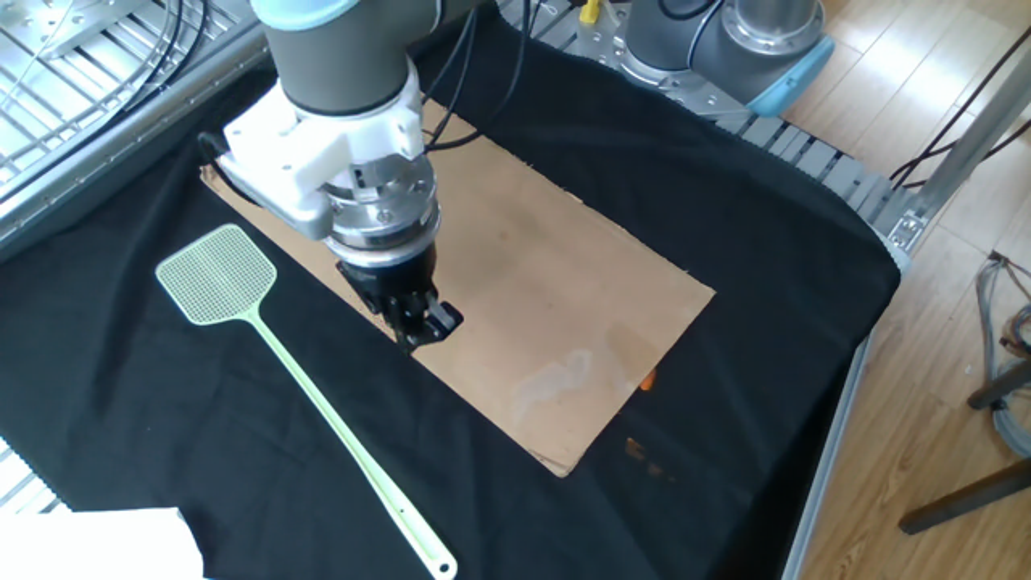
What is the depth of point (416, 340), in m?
0.63
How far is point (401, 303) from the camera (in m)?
0.60
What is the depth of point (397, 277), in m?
0.55
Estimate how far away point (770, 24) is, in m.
0.80
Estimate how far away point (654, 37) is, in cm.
95.4
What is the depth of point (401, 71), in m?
0.43
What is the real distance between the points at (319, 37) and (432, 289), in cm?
24.0
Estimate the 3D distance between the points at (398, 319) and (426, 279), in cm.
5.8
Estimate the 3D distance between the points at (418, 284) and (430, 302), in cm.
2.6
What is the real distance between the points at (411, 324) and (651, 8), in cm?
54.1
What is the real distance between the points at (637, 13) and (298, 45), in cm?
66.5
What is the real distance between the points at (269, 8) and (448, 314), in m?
0.28
